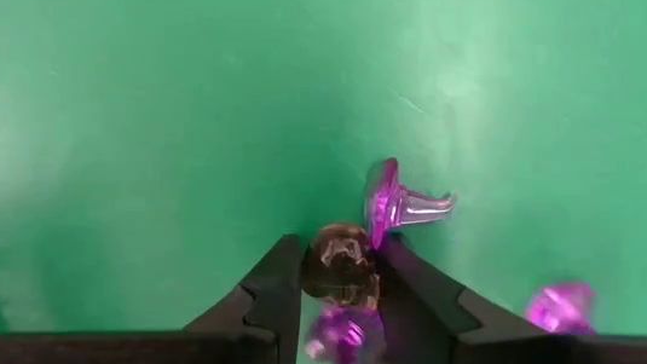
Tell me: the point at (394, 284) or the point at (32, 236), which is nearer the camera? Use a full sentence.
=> Between the point at (32, 236) and the point at (394, 284), the nearer to the camera turns out to be the point at (394, 284).
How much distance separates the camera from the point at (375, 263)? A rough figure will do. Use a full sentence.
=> The camera is separated from the point at (375, 263) by 10 cm.
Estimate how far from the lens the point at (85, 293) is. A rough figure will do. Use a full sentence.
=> In camera coordinates, the point at (85, 293) has a depth of 11 cm.
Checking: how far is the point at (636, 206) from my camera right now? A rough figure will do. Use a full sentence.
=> Seen from the camera, the point at (636, 206) lies at a depth of 10 cm.
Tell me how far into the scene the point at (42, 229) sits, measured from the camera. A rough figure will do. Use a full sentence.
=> The estimated depth of the point at (42, 229) from the camera is 11 cm.
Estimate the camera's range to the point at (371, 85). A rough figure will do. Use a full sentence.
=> From the lens, the point at (371, 85) is about 10 cm away.
